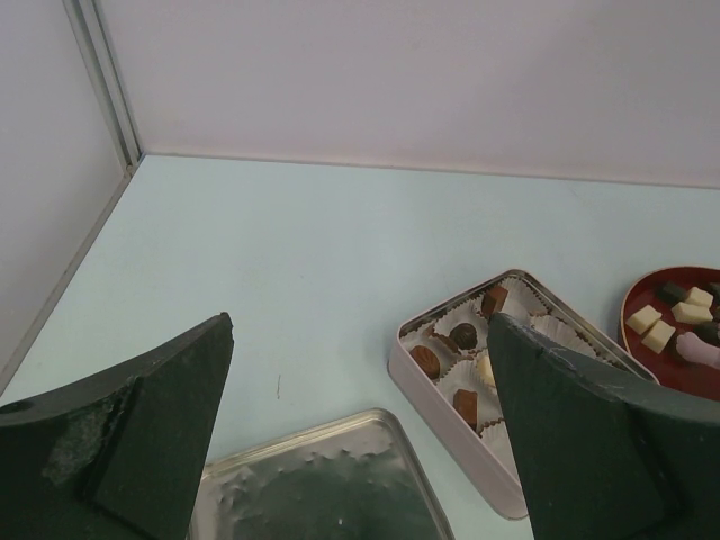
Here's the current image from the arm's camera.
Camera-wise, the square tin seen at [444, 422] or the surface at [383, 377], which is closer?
square tin seen at [444, 422]
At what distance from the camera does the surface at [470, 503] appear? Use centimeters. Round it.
36
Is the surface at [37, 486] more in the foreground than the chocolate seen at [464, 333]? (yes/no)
Yes.
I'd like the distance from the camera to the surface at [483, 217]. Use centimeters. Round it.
63
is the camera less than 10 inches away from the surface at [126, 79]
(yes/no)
No.
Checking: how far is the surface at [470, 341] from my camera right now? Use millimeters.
453
